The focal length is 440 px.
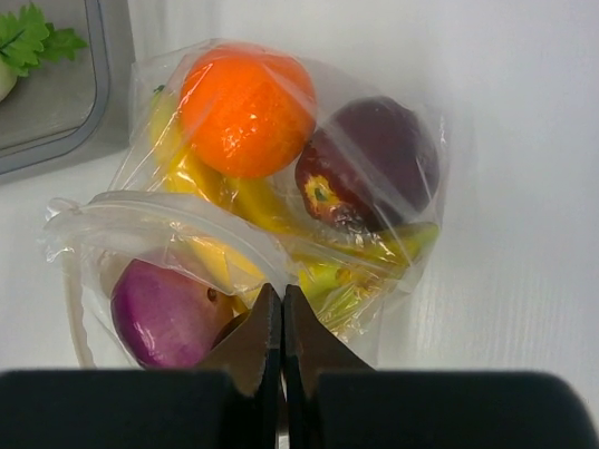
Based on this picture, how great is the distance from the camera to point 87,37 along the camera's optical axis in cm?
36.1

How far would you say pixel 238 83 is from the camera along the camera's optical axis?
8.71 inches

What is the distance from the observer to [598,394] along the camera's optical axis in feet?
0.884

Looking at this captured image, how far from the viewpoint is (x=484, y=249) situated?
290mm

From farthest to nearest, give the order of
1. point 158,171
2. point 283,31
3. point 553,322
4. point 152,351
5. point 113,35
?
1. point 113,35
2. point 283,31
3. point 553,322
4. point 158,171
5. point 152,351

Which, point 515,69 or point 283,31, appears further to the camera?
point 283,31

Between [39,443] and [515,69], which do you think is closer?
[39,443]

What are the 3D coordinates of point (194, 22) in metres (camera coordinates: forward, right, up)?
(0.344, -0.082, 0.158)

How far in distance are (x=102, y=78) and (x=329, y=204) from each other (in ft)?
0.786

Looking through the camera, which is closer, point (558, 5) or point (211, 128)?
point (211, 128)

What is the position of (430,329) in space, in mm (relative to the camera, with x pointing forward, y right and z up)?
(291, 87, -70)

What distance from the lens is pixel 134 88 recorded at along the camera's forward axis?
34.7cm

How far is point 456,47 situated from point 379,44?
5.2 centimetres

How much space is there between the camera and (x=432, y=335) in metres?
0.290

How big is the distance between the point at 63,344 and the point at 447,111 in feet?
1.120

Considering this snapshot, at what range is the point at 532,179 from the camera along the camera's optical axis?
0.945 ft

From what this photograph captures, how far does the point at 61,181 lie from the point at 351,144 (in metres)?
0.251

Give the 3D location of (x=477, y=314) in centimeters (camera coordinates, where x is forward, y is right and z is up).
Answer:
(28.7, 11.7, -5.9)

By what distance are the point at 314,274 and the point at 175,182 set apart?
0.315 feet

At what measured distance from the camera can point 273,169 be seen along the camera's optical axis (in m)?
0.237

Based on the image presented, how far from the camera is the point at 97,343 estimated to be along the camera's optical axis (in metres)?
0.332

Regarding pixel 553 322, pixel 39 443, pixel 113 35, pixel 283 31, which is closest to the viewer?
pixel 39 443

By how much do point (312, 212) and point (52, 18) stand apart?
304 mm
